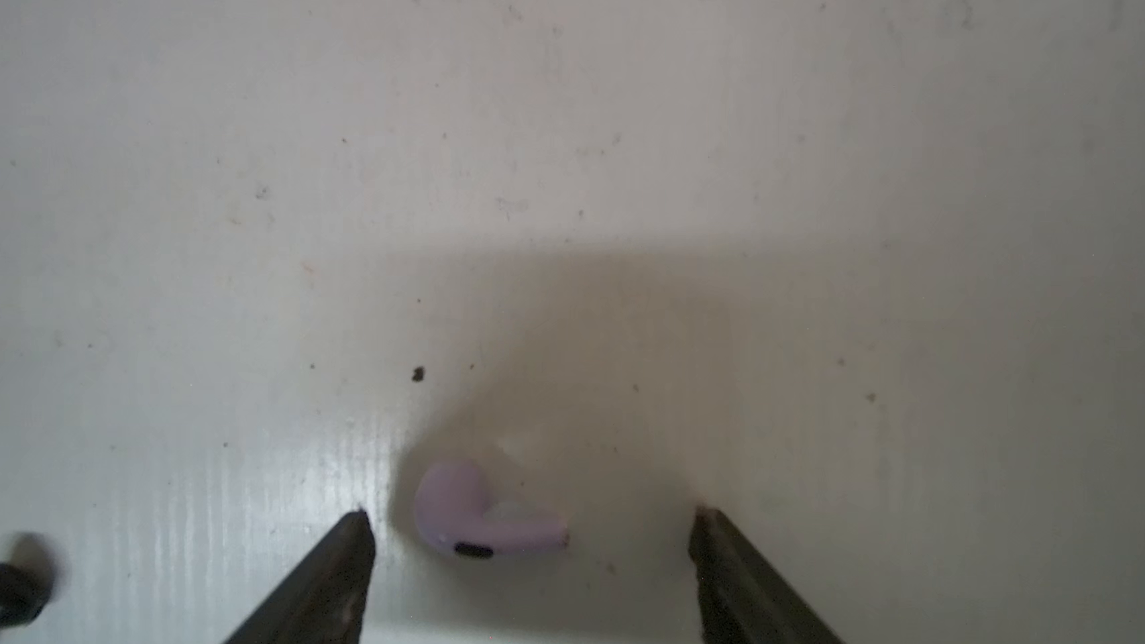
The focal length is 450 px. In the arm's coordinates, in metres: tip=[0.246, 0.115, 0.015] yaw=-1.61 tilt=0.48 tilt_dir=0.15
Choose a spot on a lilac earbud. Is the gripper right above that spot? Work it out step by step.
Lilac earbud: pixel (463, 509)
Spot straight below the gripper: (527, 520)
Gap right in the image ~ -0.014 m
Gap up in the image ~ 0.002 m
Image right, in the arm's axes = (cos(yaw), sin(yaw)) = (cos(-1.61), sin(-1.61)) = (-0.039, -0.999)
Image up, in the arm's axes = (-sin(yaw), cos(yaw)) = (0.999, -0.039)
Move = gap right * image right + gap up * image up = -0.014 * (-0.039, -0.999) + 0.002 * (0.999, -0.039) = (0.003, 0.014) m
New position = tip + move = (0.246, 0.115) + (0.003, 0.014) = (0.249, 0.129) m
Distance to move = sqrt(0.003**2 + 0.014**2) = 0.014 m
Lined up (within 0.02 m)? 0.014 < 0.02, so yes
